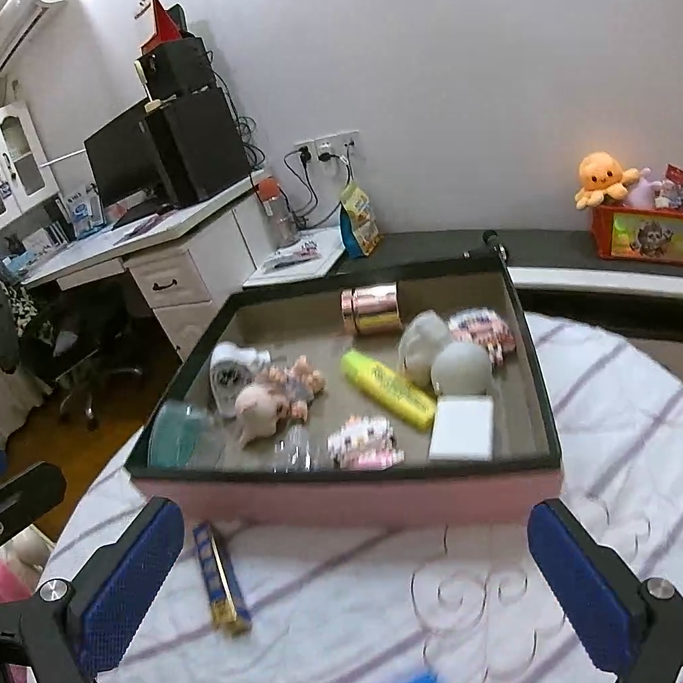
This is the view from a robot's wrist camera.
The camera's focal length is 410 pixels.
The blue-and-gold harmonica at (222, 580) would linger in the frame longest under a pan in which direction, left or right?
left

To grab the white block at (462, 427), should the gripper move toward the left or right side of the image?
right

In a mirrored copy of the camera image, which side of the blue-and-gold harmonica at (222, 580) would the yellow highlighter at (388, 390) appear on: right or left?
left

